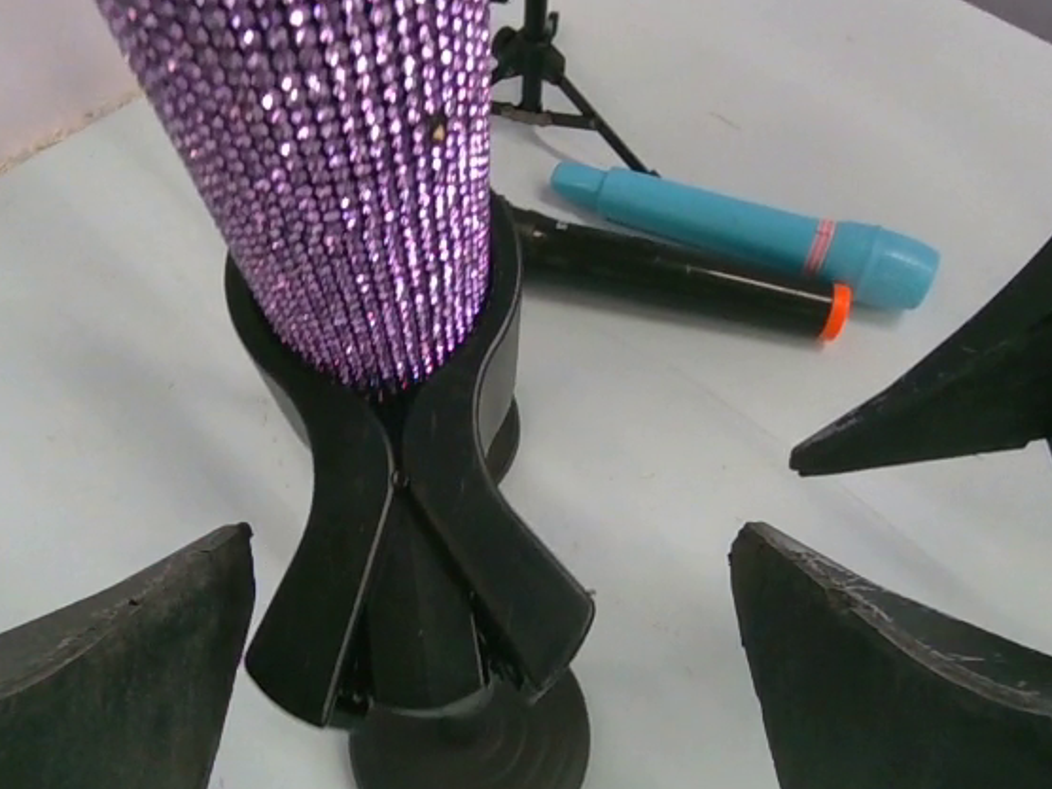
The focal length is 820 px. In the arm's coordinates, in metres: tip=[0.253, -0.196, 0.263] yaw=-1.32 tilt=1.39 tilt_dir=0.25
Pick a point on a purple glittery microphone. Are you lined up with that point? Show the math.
Purple glittery microphone: pixel (313, 84)
Going straight down, the gripper lands at: (491, 547)
Offset right in the picture ≈ -0.015 m
Offset up in the picture ≈ 0.012 m
Picture right, in the arm's axes = (cos(yaw), sin(yaw)) = (cos(-1.32), sin(-1.32)) = (0.248, -0.969)
Picture up, in the arm's axes = (-sin(yaw), cos(yaw)) = (0.969, 0.248)
Move = offset right × picture right + offset up × picture up = -0.015 × (0.248, -0.969) + 0.012 × (0.969, 0.248) = (0.008, 0.018) m
New position = tip + move = (0.253, -0.196) + (0.008, 0.018) = (0.261, -0.178) m
Distance to move = √(0.008² + 0.018²) = 0.01970 m
Lined up (within 0.02 m)? 0.01970 < 0.02, so yes
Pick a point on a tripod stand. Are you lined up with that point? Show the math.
Tripod stand: pixel (530, 59)
Going straight down, the gripper lands at: (491, 547)
Offset right in the picture ≈ 0.020 m
Offset up in the picture ≈ 0.406 m
Picture right, in the arm's axes = (cos(yaw), sin(yaw)) = (cos(-1.32), sin(-1.32)) = (0.248, -0.969)
Picture up, in the arm's axes = (-sin(yaw), cos(yaw)) = (0.969, 0.248)
Move = offset right × picture right + offset up × picture up = 0.020 × (0.248, -0.969) + 0.406 × (0.969, 0.248) = (0.398, 0.081) m
New position = tip + move = (0.253, -0.196) + (0.398, 0.081) = (0.651, -0.115) m
Distance to move = √(0.398² + 0.081²) = 0.406 m
Lined up (within 0.02 m)? 0.406 ≥ 0.02, so no
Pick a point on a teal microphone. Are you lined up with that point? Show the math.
Teal microphone: pixel (858, 254)
Going straight down, the gripper lands at: (491, 547)
Offset right in the picture ≈ 0.205 m
Offset up in the picture ≈ 0.268 m
Picture right, in the arm's axes = (cos(yaw), sin(yaw)) = (cos(-1.32), sin(-1.32)) = (0.248, -0.969)
Picture up, in the arm's axes = (-sin(yaw), cos(yaw)) = (0.969, 0.248)
Move = offset right × picture right + offset up × picture up = 0.205 × (0.248, -0.969) + 0.268 × (0.969, 0.248) = (0.311, -0.132) m
New position = tip + move = (0.253, -0.196) + (0.311, -0.132) = (0.564, -0.328) m
Distance to move = √(0.311² + (-0.132)²) = 0.338 m
Lined up (within 0.02 m)? 0.338 ≥ 0.02, so no
